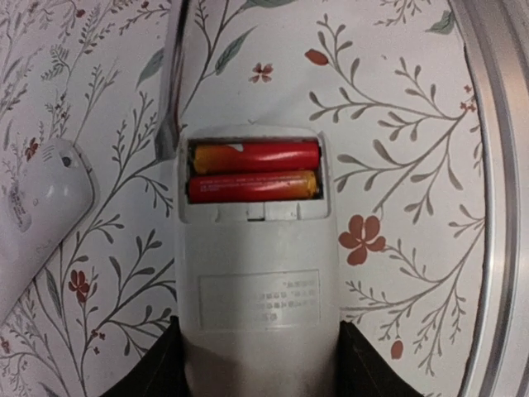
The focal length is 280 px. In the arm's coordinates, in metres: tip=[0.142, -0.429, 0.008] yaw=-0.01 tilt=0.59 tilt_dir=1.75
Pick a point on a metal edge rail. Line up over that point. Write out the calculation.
Metal edge rail: at (496, 207)
Going straight down, the gripper lands at: (262, 337)
Error right in the picture ≈ 0.102 m
Error up in the picture ≈ 0.046 m
Picture right, in the arm's axes = (cos(yaw), sin(yaw)) = (cos(-0.01), sin(-0.01)) = (1.000, -0.010)
Picture up, in the arm's axes = (-sin(yaw), cos(yaw)) = (0.010, 1.000)
Move = error right * picture right + error up * picture up = 0.102 * (1.000, -0.010) + 0.046 * (0.010, 1.000) = (0.102, 0.045) m
Target = tip + move = (0.142, -0.429) + (0.102, 0.045) = (0.244, -0.384) m
Distance to move = sqrt(0.102^2 + 0.045^2) = 0.111 m
Lined up to begin with (within 0.02 m)? 0.111 >= 0.02, so no
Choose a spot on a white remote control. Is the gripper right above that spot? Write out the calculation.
White remote control: at (256, 273)
Going straight down, the gripper lands at: (262, 337)
Error right in the picture ≈ 0.000 m
Error up in the picture ≈ 0.027 m
Picture right, in the arm's axes = (cos(yaw), sin(yaw)) = (cos(-0.01), sin(-0.01)) = (1.000, -0.010)
Picture up, in the arm's axes = (-sin(yaw), cos(yaw)) = (0.010, 1.000)
Move = error right * picture right + error up * picture up = 0.000 * (1.000, -0.010) + 0.027 * (0.010, 1.000) = (0.000, 0.027) m
Target = tip + move = (0.142, -0.429) + (0.000, 0.027) = (0.142, -0.402) m
Distance to move = sqrt(0.000^2 + 0.027^2) = 0.027 m
Lined up (within 0.02 m)? 0.027 >= 0.02, so no
